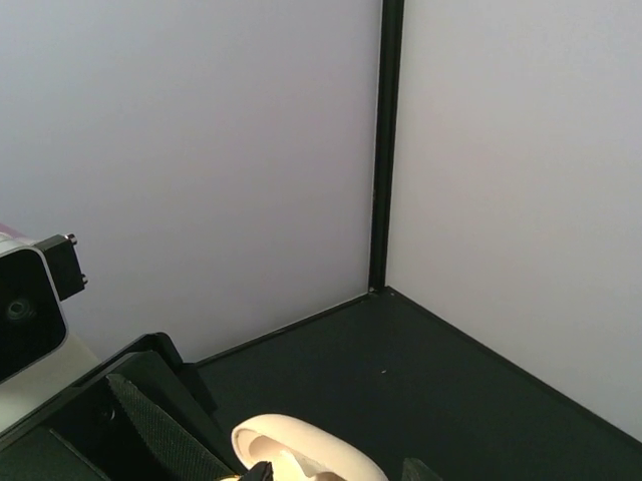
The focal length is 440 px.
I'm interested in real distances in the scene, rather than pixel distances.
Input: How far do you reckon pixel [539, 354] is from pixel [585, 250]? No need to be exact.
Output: roughly 204 millimetres
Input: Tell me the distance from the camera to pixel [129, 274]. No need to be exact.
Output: roughly 680 millimetres
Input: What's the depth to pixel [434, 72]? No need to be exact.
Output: roughly 754 millimetres
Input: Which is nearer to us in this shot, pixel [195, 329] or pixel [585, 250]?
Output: pixel [585, 250]
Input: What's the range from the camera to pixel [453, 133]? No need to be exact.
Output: roughly 751 millimetres
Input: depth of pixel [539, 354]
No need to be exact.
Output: roughly 708 millimetres
